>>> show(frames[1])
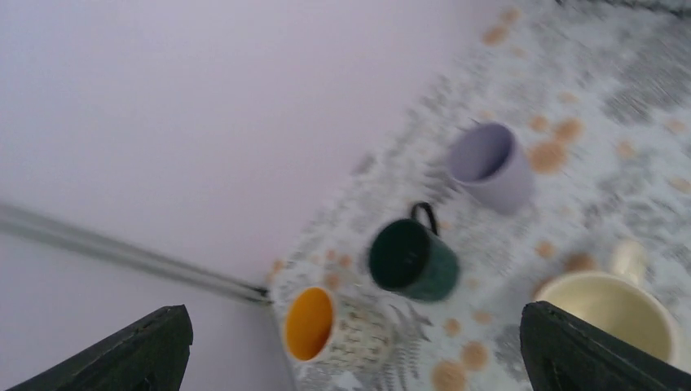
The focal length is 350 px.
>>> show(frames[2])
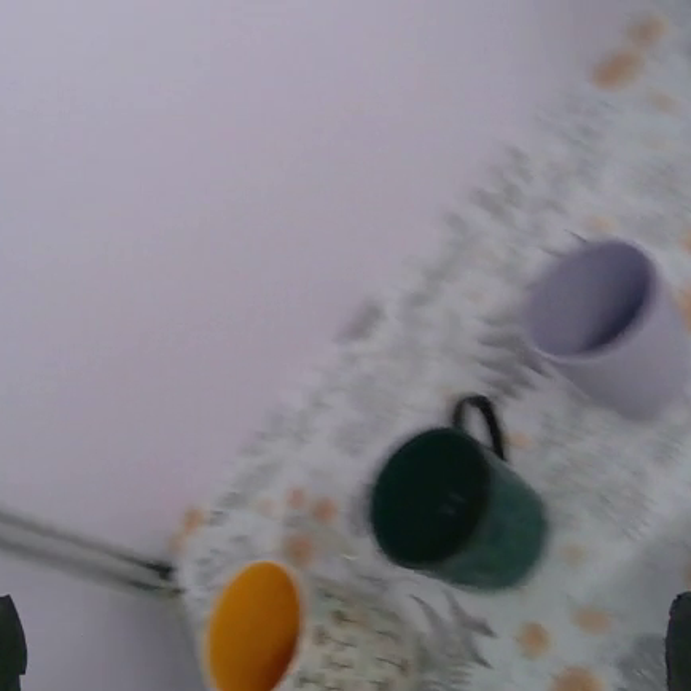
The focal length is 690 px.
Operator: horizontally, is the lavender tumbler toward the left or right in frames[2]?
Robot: right
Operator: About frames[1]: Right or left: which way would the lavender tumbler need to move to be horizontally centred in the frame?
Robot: left
